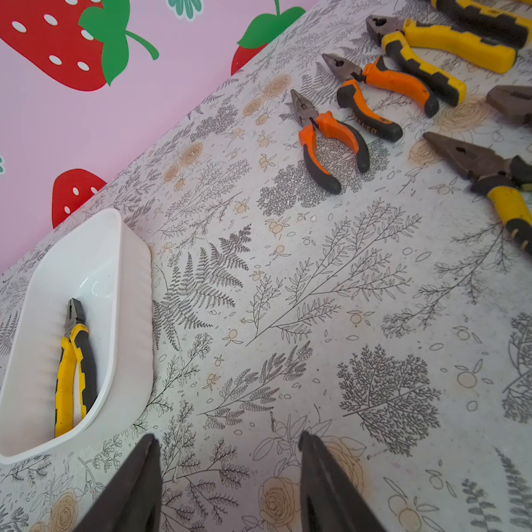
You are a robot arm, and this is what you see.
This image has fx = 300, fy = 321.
- Suppose the yellow-and-black pliers at (500, 176) is pushed on its left side, camera view. Does it slide toward the yellow-handled pliers at (77, 355)?
- no
- If you crop this photo a little at a time from the top edge, which of the yellow-handled pliers at (77, 355) or the yellow-and-black pliers at (500, 176) gets cut off first?
- the yellow-and-black pliers
- Sweeping a vertical line from the image's left edge toward its right, would it reach the yellow-handled pliers at (77, 355) before the yellow-and-black pliers at (500, 176)?
- yes
- After a quarter turn clockwise of the image, which of the yellow-handled pliers at (77, 355) or the yellow-and-black pliers at (500, 176) lies closer to the left edge?
- the yellow-handled pliers
- Which side edge of the image is the white storage box at (95, 267) not close to, right or left?
- right
